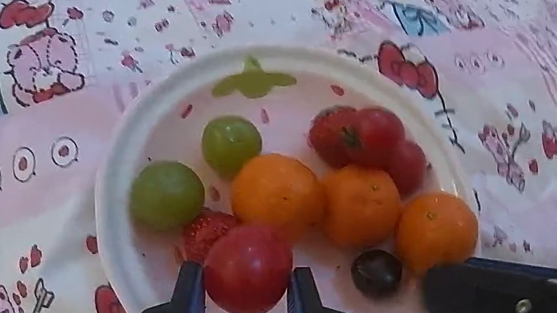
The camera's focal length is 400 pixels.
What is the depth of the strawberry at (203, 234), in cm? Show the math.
Actual size: about 2.6 cm
Opposite edges: (183, 257), (224, 212)
Apparent size = sqrt((224 - 183)^2 + (257 - 212)^2) = 61 px
Depth = focal length * actual size / apparent size = 400 * 2.6 / 61 = 17.0 cm
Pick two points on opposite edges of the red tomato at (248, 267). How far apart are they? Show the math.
Actual size: about 3.0 cm
Opposite edges: (227, 311), (269, 227)
Apparent size = sqrt((269 - 227)^2 + (311 - 227)^2) = 94 px
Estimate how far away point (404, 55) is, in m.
0.246
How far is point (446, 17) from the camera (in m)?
0.284
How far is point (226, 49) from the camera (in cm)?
22.3
